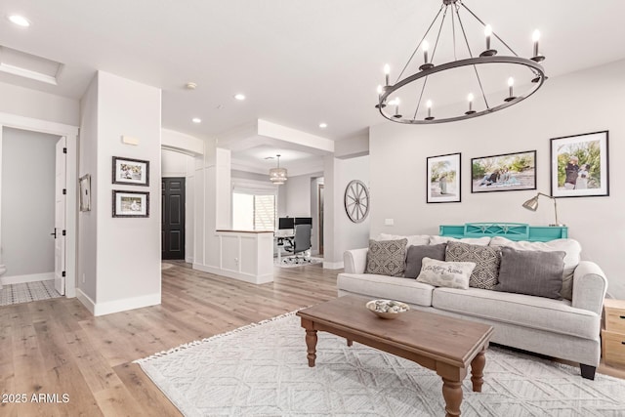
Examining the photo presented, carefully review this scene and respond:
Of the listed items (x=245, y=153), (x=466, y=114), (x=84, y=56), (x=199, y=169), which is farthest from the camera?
(x=245, y=153)

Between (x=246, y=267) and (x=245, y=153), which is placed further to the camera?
(x=245, y=153)

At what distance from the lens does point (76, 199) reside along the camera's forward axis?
4.31m

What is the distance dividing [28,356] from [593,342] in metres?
4.23

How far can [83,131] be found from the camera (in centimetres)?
411

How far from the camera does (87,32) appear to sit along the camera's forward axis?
2764mm

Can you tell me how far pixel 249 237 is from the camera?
5.29 m

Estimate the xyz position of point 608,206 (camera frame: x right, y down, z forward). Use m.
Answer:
(3.26, -0.02, 3.33)

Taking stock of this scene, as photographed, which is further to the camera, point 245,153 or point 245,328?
point 245,153

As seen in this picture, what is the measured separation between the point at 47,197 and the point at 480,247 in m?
7.00

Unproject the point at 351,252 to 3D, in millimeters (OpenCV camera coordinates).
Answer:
(467, 532, 3668)

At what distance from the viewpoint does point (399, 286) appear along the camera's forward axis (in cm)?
308

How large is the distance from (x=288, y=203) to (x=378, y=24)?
308 inches

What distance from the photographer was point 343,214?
688 centimetres

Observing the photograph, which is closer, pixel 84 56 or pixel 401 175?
pixel 84 56

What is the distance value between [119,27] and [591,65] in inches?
195

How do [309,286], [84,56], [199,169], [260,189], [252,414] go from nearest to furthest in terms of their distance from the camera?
1. [252,414]
2. [84,56]
3. [309,286]
4. [199,169]
5. [260,189]

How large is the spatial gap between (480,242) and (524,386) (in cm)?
160

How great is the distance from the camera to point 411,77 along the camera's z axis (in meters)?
1.96

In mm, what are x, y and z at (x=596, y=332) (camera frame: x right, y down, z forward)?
(1968, 860, 2102)

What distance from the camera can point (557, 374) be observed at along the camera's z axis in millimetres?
2174

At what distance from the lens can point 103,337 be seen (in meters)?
2.82

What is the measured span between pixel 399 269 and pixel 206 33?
3129 mm
